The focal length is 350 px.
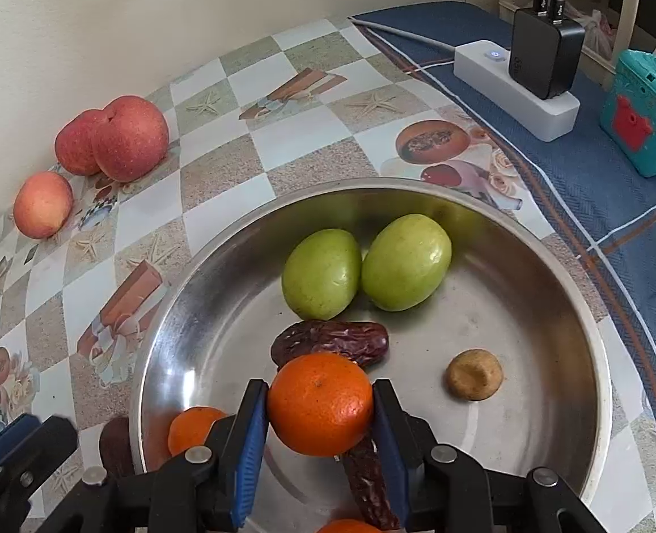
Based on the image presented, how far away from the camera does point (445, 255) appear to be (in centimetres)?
15.8

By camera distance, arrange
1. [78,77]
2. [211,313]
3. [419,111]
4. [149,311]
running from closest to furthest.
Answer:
[211,313] < [149,311] < [419,111] < [78,77]

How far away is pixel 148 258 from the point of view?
0.222 meters

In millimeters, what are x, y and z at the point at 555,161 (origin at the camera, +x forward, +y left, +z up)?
(202, -161, 78)

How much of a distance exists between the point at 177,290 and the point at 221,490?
0.128 meters

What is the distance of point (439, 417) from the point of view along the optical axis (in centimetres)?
15.1

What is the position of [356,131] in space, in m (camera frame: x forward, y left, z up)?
(0.233, -0.021, 0.096)

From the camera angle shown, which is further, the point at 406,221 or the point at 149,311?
the point at 149,311

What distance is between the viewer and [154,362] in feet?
0.527

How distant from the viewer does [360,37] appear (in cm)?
31.2

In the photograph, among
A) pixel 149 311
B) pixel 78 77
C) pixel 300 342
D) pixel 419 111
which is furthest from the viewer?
pixel 78 77

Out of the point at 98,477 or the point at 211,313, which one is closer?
the point at 98,477

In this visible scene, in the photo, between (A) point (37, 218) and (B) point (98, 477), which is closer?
(B) point (98, 477)

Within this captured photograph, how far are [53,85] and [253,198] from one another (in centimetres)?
34.4

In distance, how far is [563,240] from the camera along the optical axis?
176 millimetres

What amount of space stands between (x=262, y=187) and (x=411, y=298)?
4.95 inches

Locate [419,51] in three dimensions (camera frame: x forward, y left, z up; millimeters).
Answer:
(294, -92, 218)

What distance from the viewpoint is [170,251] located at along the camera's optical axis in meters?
0.220

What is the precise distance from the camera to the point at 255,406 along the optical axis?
0.097 m

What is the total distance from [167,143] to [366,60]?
20.4 centimetres

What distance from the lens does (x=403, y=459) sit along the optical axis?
7.4 centimetres

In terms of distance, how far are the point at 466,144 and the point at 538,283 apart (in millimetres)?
111
